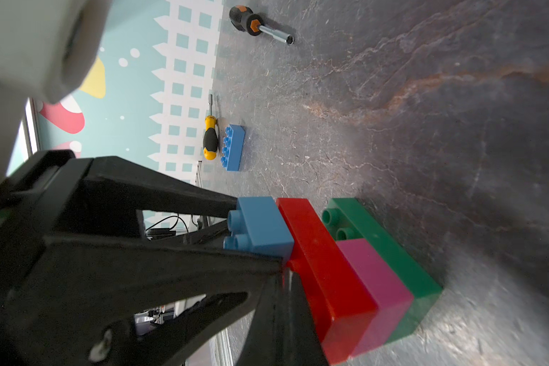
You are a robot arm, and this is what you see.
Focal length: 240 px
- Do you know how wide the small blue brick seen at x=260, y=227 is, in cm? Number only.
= 3.0
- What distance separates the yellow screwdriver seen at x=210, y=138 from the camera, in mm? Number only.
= 537
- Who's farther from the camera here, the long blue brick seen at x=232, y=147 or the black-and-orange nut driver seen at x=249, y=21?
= long blue brick
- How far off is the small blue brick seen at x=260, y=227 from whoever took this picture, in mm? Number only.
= 107
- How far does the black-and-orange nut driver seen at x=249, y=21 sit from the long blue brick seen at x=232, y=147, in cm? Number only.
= 16.7
